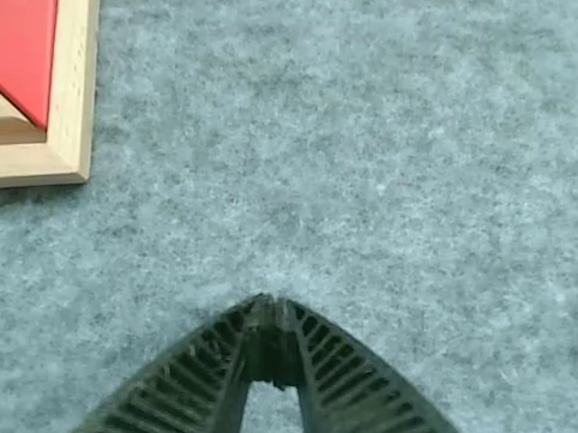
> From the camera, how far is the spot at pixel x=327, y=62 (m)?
0.169 m
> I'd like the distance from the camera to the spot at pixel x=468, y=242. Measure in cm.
15.2 cm
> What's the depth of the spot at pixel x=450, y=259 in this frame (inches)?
6.0 in
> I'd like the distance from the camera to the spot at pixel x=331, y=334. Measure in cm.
11.1 cm
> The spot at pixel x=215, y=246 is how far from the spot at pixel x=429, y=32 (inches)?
3.8 in
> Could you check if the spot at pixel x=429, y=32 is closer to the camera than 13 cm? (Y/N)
N
